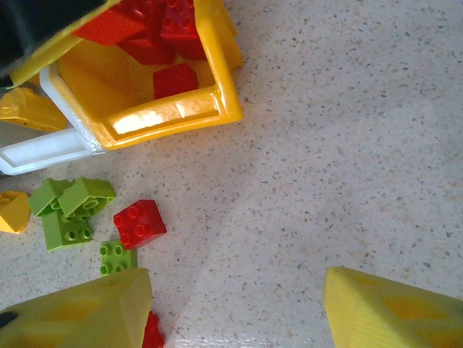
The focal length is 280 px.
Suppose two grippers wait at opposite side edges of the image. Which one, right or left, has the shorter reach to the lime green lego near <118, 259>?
Left.
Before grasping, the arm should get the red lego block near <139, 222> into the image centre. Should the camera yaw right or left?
Left.
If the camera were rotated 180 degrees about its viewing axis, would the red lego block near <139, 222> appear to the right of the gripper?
Yes.
